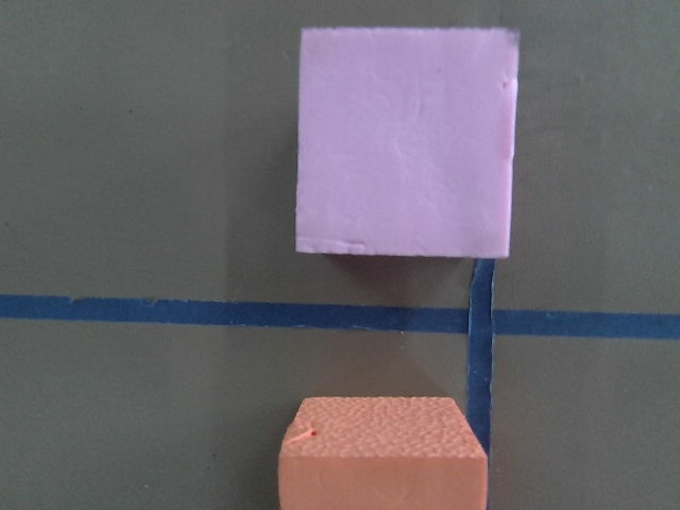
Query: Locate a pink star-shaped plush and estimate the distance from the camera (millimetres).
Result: I don't see any pink star-shaped plush in this image.
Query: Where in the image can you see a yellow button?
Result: I don't see the yellow button anywhere in the frame.
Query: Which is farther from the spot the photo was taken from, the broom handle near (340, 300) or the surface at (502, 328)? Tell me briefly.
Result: I don't see a broom handle.
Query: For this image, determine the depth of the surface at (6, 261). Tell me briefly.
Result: I'd estimate 206 millimetres.
